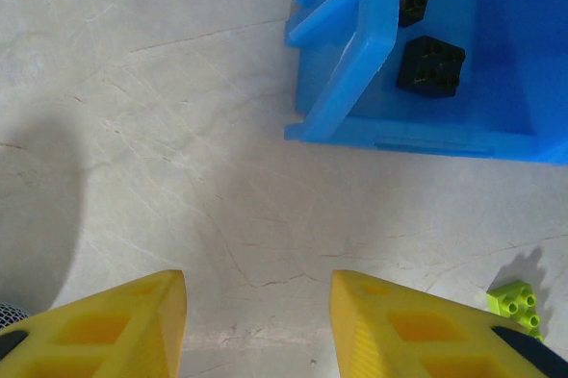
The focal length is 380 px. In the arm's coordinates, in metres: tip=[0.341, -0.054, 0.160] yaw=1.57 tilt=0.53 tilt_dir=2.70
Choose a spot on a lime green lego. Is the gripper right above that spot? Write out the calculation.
Lime green lego: pixel (513, 300)
Spot straight below the gripper: (200, 211)
Gap right in the picture ≈ 0.221 m
Gap up in the picture ≈ -0.072 m
Picture right, in the arm's axes = (cos(yaw), sin(yaw)) = (cos(1.57), sin(1.57)) = (0.001, 1.000)
Picture up, in the arm's axes = (-sin(yaw), cos(yaw)) = (-1.000, 0.001)
Move = gap right × picture right + gap up × picture up = 0.221 × (0.001, 1.000) + (-0.072) × (-1.000, 0.001) = (0.072, 0.221) m
Target = tip + move = (0.341, -0.054) + (0.072, 0.221) = (0.413, 0.167) m
Length of the move = √(0.072² + 0.221²) = 0.232 m
Lined up (within 0.02 m)? 0.232 ≥ 0.02, so no
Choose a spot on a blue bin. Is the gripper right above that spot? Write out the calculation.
Blue bin: pixel (498, 3)
Spot straight below the gripper: (200, 211)
Gap right in the picture ≈ 0.193 m
Gap up in the picture ≈ 0.132 m
Picture right, in the arm's axes = (cos(yaw), sin(yaw)) = (cos(1.57), sin(1.57)) = (0.001, 1.000)
Picture up, in the arm's axes = (-sin(yaw), cos(yaw)) = (-1.000, 0.001)
Move = gap right × picture right + gap up × picture up = 0.193 × (0.001, 1.000) + 0.132 × (-1.000, 0.001) = (-0.132, 0.193) m
Target = tip + move = (0.341, -0.054) + (-0.132, 0.193) = (0.209, 0.139) m
Length of the move = √((-0.132)² + 0.193²) = 0.234 m
Lined up (within 0.02 m)? 0.234 ≥ 0.02, so no
